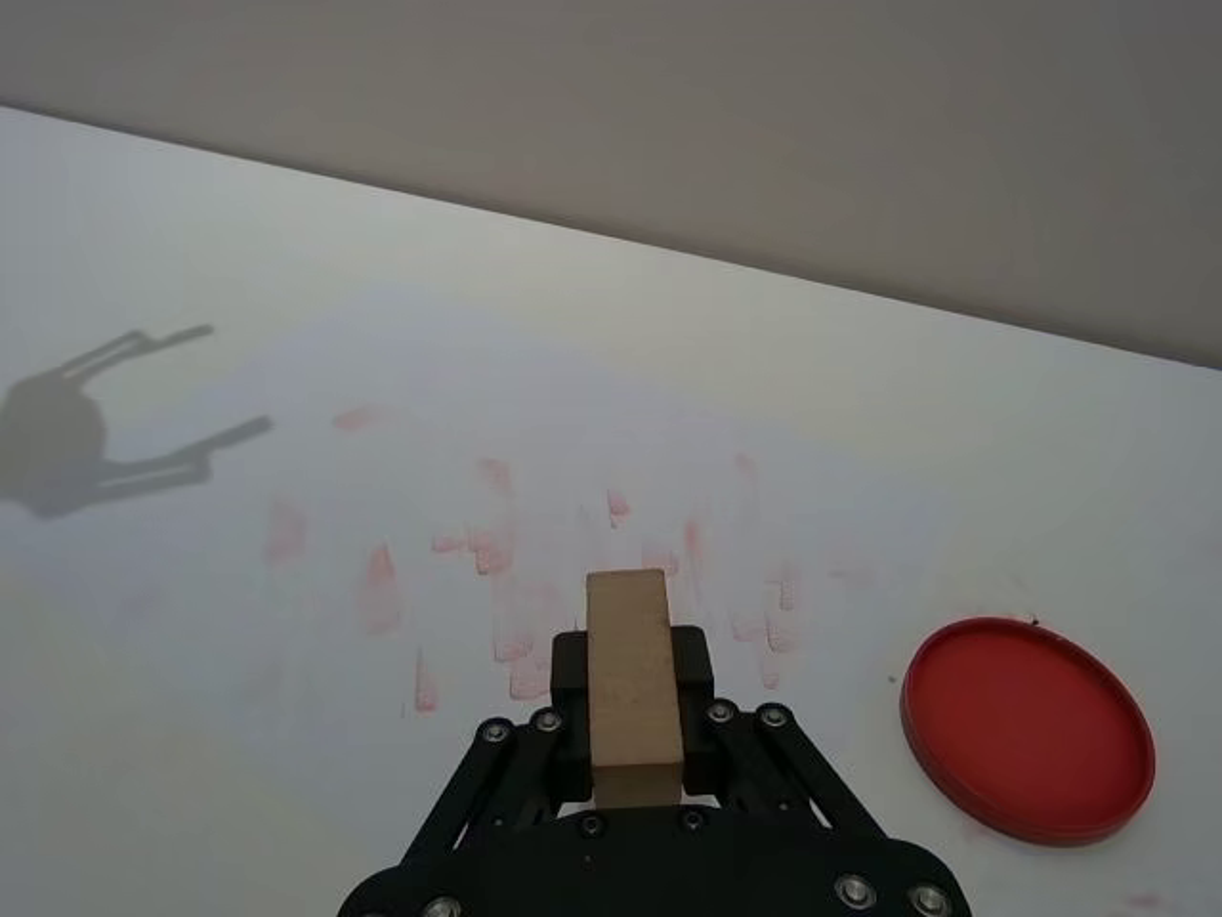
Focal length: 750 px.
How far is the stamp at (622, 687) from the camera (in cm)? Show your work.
Real size ≈ 1.7 cm
Endpoints: (589, 689), (675, 685)
Size in pixels = √((675 − 589)² + (689 − 685)²) = 86 px
Distance = focal length × real size / size in pixels = 750 × 1.7 / 86 = 14.8 cm
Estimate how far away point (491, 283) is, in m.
0.390
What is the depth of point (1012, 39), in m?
0.297
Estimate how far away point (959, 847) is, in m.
0.204
